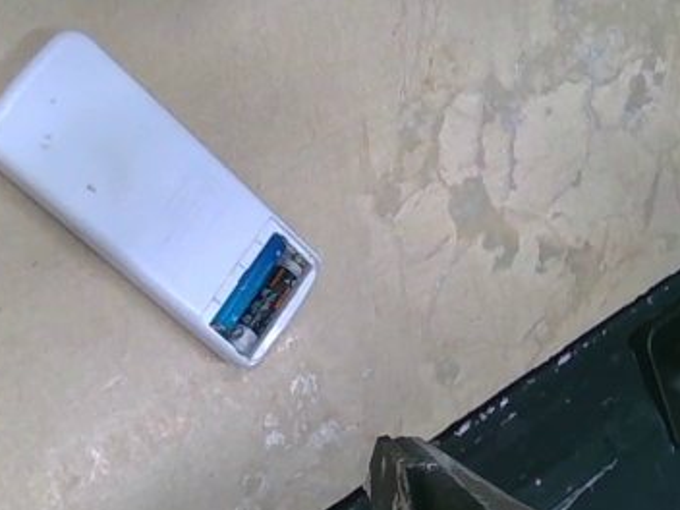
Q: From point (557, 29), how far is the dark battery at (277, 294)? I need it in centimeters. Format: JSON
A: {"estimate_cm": 20.5}
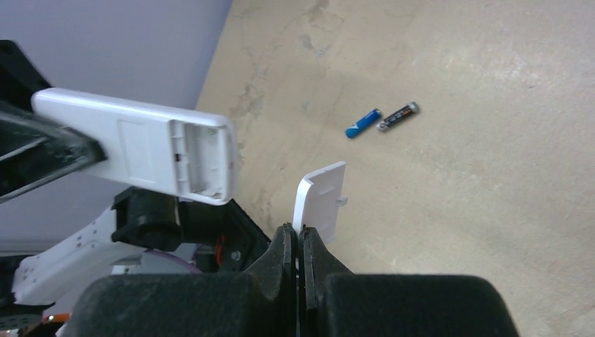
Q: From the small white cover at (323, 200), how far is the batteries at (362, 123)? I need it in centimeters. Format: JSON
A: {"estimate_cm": 19.0}
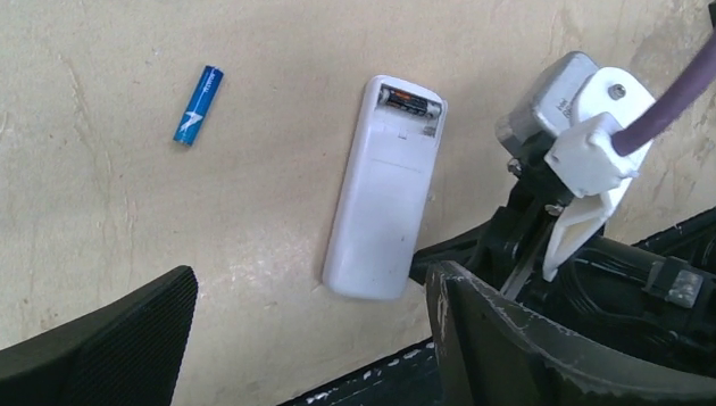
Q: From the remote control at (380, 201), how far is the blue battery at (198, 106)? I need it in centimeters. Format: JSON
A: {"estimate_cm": 11.7}
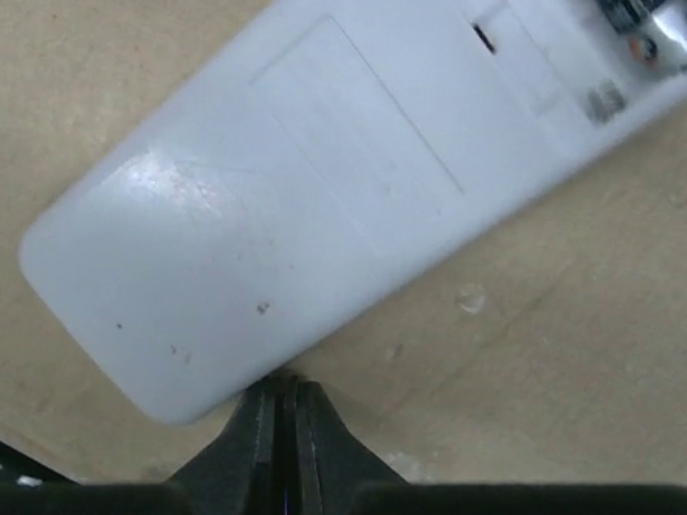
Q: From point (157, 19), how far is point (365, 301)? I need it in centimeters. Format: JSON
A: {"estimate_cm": 6.9}
